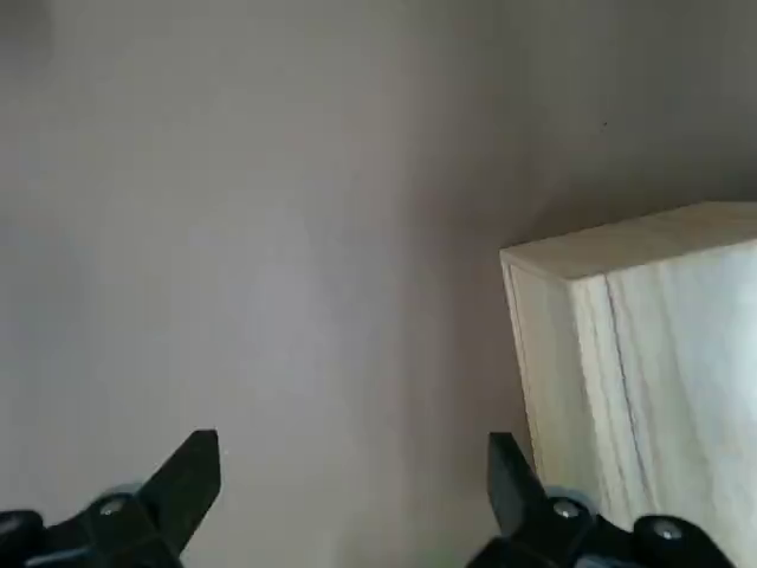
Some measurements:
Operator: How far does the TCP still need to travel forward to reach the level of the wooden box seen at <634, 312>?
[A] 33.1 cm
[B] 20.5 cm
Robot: B
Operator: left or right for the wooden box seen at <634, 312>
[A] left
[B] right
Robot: B
